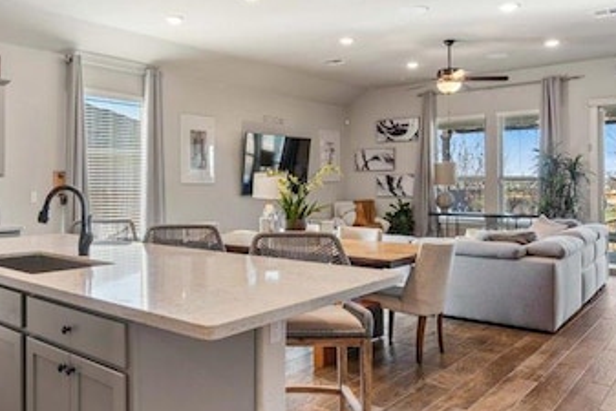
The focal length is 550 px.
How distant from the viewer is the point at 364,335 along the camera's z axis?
2535 mm

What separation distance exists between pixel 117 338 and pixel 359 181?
874cm

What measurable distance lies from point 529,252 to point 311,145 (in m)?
4.97

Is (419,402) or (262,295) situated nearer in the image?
(262,295)

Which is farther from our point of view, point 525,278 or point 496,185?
point 496,185

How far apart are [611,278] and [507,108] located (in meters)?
2.79

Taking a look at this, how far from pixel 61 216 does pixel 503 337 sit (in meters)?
4.41

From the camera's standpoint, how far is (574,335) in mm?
4894

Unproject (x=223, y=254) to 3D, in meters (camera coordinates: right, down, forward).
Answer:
(-0.44, 0.25, 2.80)

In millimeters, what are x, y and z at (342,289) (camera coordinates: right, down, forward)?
(109, 288, 1934)

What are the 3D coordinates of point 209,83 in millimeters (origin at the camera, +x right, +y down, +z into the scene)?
(-1407, -1722, 7554)

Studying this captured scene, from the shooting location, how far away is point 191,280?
6.66ft

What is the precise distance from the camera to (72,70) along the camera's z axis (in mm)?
5639

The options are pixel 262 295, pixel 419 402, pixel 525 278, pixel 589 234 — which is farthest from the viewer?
pixel 589 234

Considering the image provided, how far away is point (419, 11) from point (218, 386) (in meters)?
4.62

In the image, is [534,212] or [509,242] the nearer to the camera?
[509,242]

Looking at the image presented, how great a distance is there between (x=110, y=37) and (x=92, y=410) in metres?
4.85

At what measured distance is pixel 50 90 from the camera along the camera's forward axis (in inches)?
220

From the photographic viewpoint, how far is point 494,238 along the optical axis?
554 centimetres

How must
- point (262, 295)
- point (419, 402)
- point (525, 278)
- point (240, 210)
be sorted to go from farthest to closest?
point (240, 210) > point (525, 278) > point (419, 402) > point (262, 295)

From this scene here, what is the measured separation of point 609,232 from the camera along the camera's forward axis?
7833 mm

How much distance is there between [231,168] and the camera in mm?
7977

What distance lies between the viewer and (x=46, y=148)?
555cm
